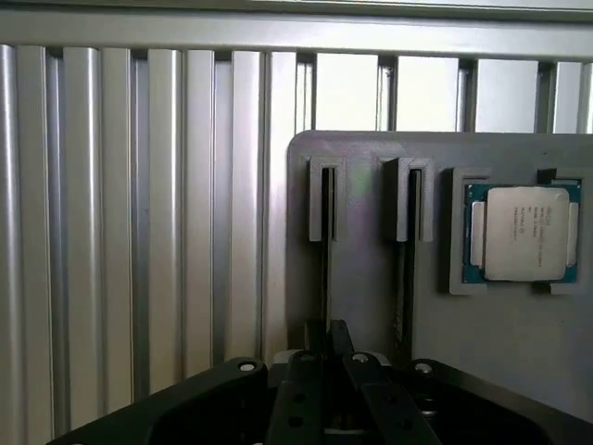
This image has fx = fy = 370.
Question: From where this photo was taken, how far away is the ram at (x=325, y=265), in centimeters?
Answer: Somewhere near 17cm.

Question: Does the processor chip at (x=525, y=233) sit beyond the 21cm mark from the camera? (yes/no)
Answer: No.

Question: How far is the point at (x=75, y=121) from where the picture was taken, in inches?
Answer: It's about 7in away.

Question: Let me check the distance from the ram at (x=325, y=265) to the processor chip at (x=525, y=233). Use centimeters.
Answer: Just about 9cm.

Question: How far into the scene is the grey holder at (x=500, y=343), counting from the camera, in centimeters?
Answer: The camera is 18cm from the grey holder at (x=500, y=343).

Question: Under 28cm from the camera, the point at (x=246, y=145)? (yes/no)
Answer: Yes.

